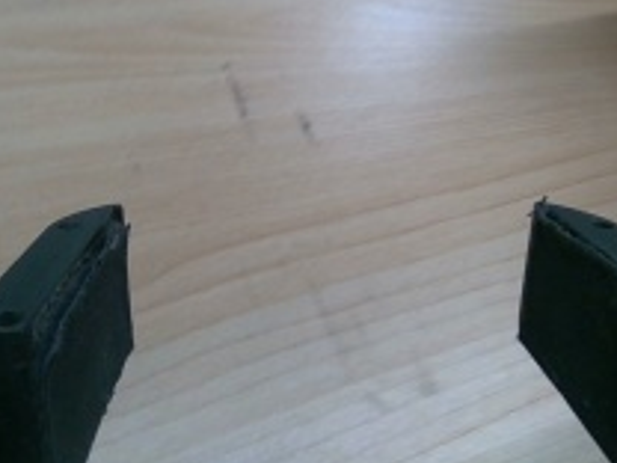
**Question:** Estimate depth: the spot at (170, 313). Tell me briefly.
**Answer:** Looking through the camera, the spot at (170, 313) is about 7 inches away.

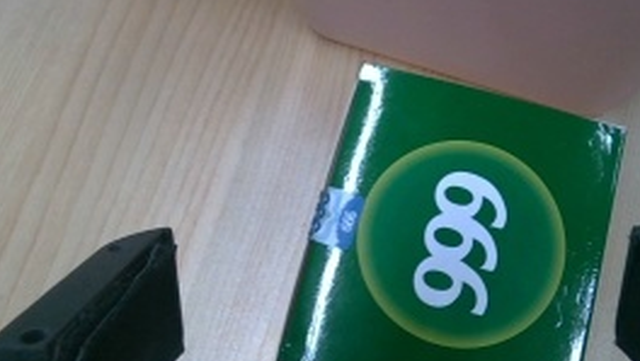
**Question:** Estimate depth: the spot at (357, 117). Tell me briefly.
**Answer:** Looking through the camera, the spot at (357, 117) is about 6 inches away.

